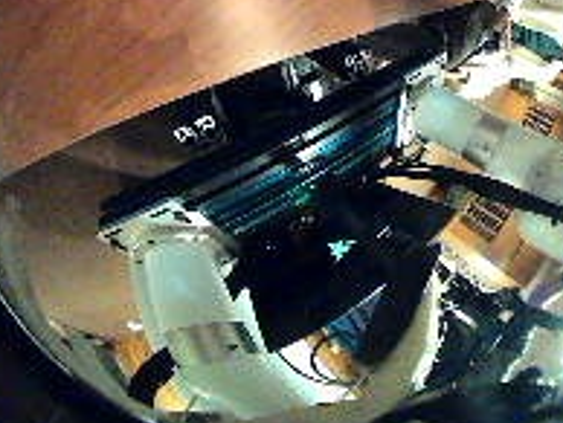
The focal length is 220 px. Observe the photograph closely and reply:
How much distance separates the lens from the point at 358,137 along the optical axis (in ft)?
1.016

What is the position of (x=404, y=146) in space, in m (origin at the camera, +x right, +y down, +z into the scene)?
(0.234, -0.105, 0.377)

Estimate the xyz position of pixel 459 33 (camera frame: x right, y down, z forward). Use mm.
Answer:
(616, -519, 410)

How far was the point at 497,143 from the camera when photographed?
21.2 cm

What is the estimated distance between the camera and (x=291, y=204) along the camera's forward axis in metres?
0.363

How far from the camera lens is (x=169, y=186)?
25.9cm

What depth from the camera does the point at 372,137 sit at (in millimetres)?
328

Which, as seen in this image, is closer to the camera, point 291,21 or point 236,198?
point 291,21

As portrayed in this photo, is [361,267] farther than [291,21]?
Yes

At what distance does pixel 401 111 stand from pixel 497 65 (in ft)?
2.632

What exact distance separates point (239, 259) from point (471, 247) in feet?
16.110

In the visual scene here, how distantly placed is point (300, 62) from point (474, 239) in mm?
4957

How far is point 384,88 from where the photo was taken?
251mm

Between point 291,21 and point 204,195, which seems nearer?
point 291,21

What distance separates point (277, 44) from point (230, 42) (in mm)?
30

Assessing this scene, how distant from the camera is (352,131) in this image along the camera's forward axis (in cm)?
29.3

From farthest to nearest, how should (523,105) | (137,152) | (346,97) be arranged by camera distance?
(523,105) → (137,152) → (346,97)

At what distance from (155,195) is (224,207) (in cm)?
8.5

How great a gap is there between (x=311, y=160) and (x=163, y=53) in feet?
0.773

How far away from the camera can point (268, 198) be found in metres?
0.325

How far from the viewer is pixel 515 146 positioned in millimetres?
196

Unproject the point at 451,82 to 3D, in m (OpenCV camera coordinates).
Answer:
(0.676, -0.426, 0.603)

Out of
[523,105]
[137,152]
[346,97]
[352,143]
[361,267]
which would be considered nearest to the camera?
[346,97]
